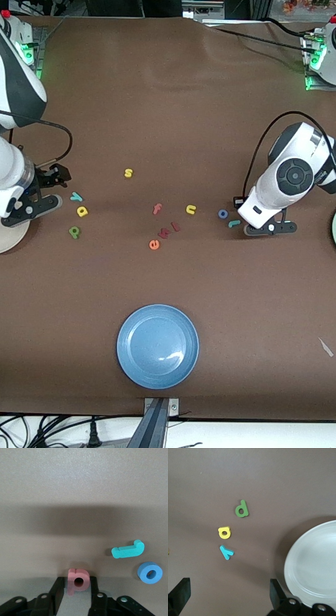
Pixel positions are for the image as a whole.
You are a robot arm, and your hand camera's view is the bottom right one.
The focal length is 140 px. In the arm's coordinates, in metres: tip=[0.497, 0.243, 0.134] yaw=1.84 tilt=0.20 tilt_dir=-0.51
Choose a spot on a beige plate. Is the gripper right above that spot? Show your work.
Beige plate: pixel (323, 563)
Where the gripper would land: (243, 543)
Gap right in the picture ≈ 0.168 m
Gap up in the picture ≈ -0.036 m
Picture right, in the arm's axes = (cos(yaw), sin(yaw)) = (cos(1.84), sin(1.84)) = (-0.266, 0.964)
Picture up, in the arm's axes = (-sin(yaw), cos(yaw)) = (-0.964, -0.266)
Move = gap right × picture right + gap up × picture up = 0.168 × (-0.266, 0.964) + (-0.036) × (-0.964, -0.266) = (-0.010, 0.172) m
New position = tip + move = (0.497, 0.243) + (-0.010, 0.172) = (0.487, 0.415) m
Length of the move = √((-0.010)² + 0.172²) = 0.172 m
Lined up (within 0.02 m)? 0.172 ≥ 0.02, so no
